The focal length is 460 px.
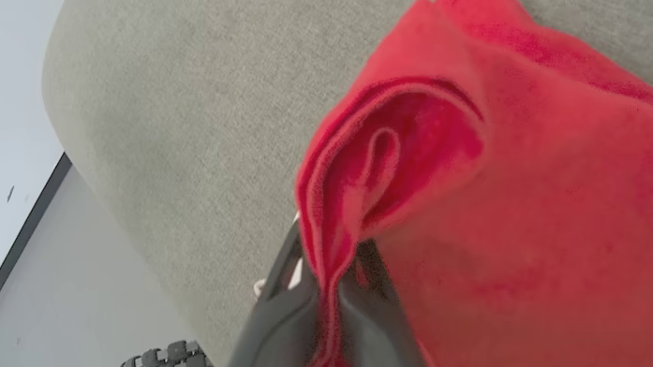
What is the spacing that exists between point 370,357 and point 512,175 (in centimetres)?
10.5

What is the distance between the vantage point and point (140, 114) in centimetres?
33.1

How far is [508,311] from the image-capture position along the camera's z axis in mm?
160

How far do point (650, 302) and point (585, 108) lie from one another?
0.063 metres

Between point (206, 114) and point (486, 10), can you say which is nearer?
point (486, 10)

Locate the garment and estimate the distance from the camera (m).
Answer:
(568, 234), 0.153 m

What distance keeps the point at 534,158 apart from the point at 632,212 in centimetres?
3.3

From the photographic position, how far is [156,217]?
12.18 inches

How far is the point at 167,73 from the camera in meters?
0.314

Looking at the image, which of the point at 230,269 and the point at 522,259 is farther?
the point at 230,269

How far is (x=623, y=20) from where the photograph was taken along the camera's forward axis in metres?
0.168

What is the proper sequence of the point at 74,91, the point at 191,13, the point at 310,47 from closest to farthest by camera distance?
the point at 310,47 → the point at 191,13 → the point at 74,91

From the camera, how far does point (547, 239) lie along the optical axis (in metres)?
0.155

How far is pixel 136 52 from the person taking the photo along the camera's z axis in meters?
0.340

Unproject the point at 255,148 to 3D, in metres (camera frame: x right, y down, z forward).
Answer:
(-0.039, -0.019, 0.260)

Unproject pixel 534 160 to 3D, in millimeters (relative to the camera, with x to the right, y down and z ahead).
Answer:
(69, -8, 154)

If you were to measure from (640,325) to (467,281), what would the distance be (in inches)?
2.07

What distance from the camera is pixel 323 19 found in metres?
0.241
